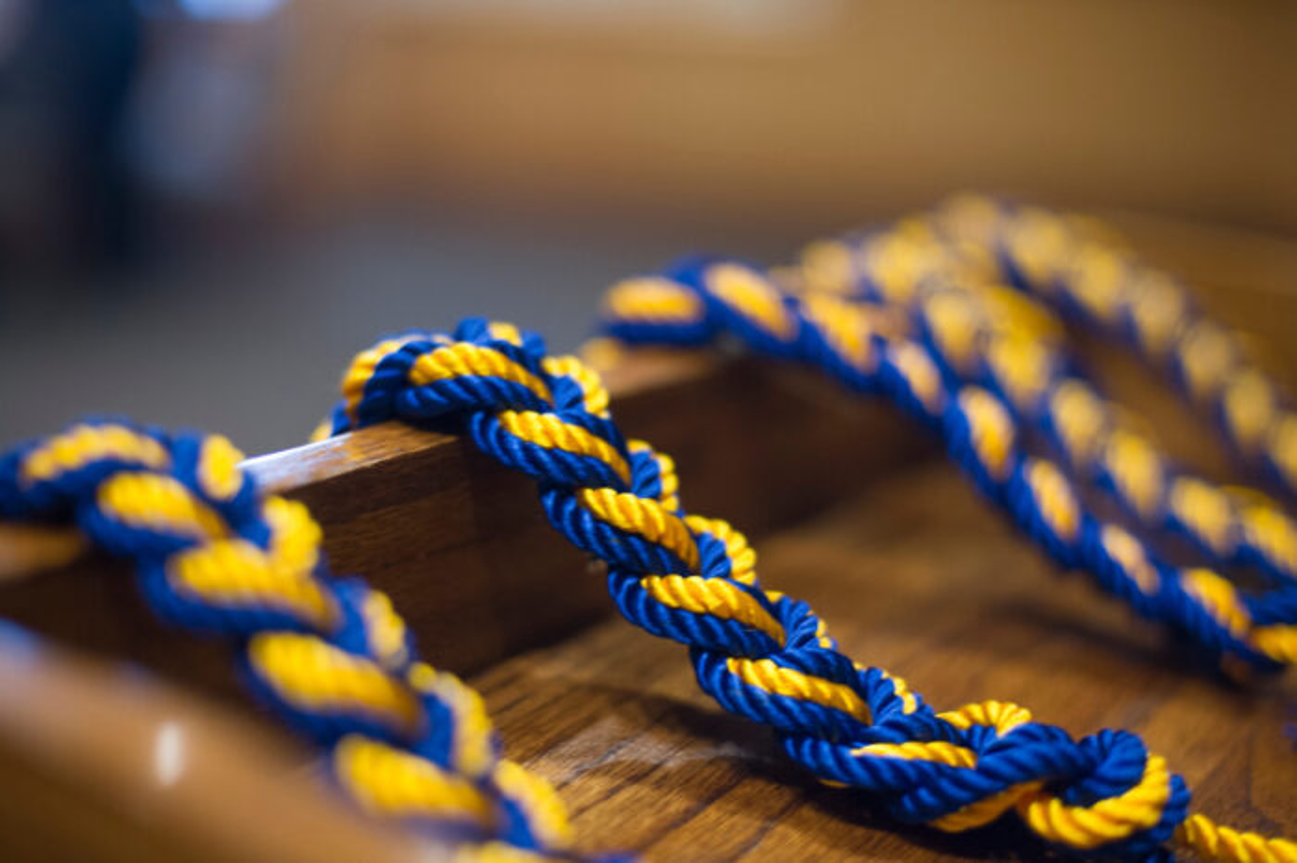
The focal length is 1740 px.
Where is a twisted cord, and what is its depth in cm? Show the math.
Position in the image: (732, 599)
Opposite edges: (391, 339), (1288, 858)
Size in pixels = sqrt((1288 - 391)^2 + (858 - 339)^2) = 1036 px
True size ≈ 8.5 cm
Distance = focal length * true size / size in pixels = 1740 * 8.5 / 1036 = 14.3 cm
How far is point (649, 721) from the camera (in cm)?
15.4
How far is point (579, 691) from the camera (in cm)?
15.9
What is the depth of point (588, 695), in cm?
15.8
